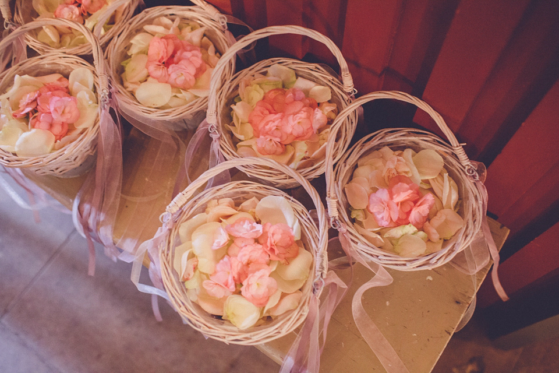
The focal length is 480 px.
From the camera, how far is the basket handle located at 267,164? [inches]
19.5 inches.
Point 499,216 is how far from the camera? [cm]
58.5 centimeters.
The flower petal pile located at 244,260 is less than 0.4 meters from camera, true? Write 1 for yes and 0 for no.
0
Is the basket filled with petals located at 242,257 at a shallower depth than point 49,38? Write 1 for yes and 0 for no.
1
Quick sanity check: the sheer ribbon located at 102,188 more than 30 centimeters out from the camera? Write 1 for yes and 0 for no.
1
